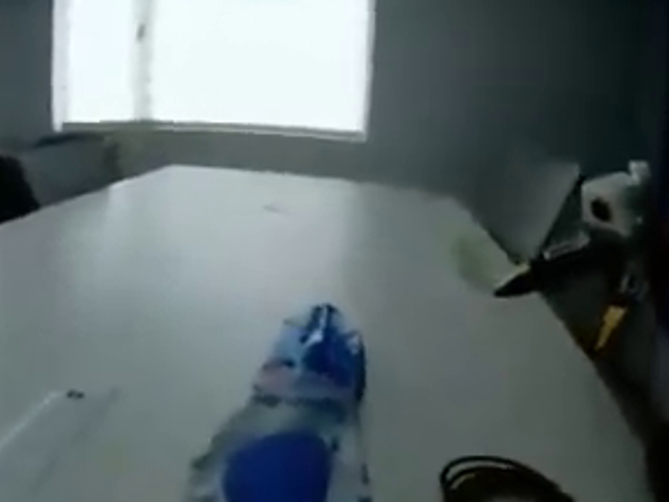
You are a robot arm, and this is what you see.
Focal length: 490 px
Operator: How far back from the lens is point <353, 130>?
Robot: about 2.27 m
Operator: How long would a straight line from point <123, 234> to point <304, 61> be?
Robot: about 1.60 m
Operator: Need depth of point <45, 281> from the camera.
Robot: about 0.66 m
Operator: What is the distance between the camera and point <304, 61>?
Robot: about 2.19 m
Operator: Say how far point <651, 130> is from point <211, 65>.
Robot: about 2.18 m
